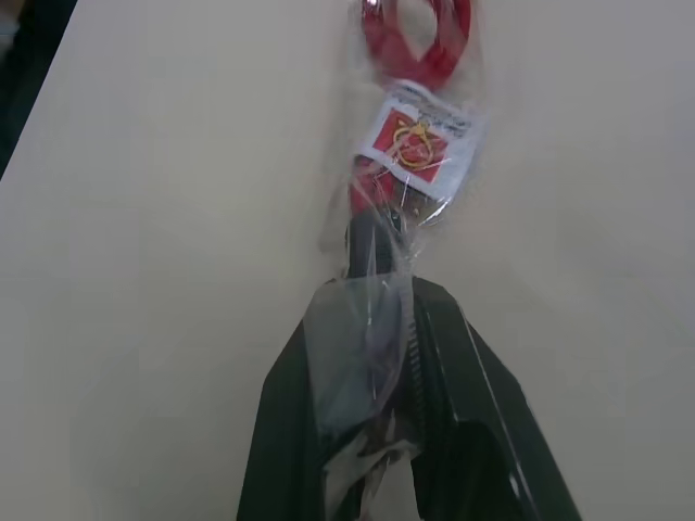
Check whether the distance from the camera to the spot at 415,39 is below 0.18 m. Yes
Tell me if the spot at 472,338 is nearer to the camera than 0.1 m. Yes
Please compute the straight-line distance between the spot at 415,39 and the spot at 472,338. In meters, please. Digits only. 0.107
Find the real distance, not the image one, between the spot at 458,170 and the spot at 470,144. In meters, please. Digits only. 0.009
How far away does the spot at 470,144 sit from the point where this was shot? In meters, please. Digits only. 0.120
